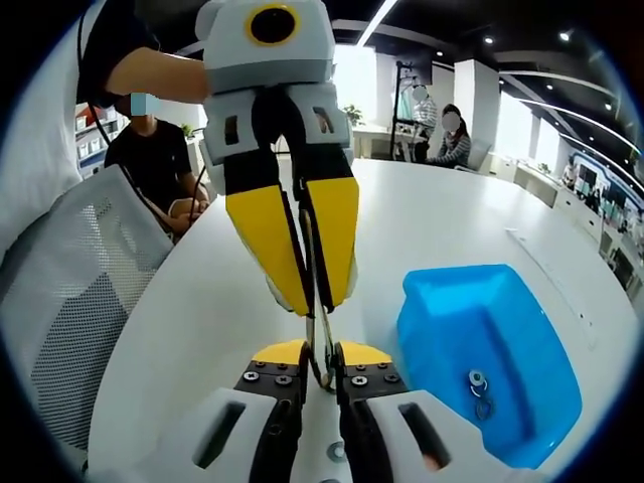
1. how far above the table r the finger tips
~2.5 centimetres
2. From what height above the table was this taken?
~14.9 centimetres
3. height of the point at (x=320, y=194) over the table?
~11.9 centimetres
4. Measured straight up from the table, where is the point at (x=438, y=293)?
~3.3 centimetres
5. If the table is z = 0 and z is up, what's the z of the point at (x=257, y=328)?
~0.0 centimetres
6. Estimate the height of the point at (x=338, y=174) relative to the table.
~12.4 centimetres
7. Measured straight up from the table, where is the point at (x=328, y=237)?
~10.8 centimetres
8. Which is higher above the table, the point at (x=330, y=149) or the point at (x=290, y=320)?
the point at (x=330, y=149)
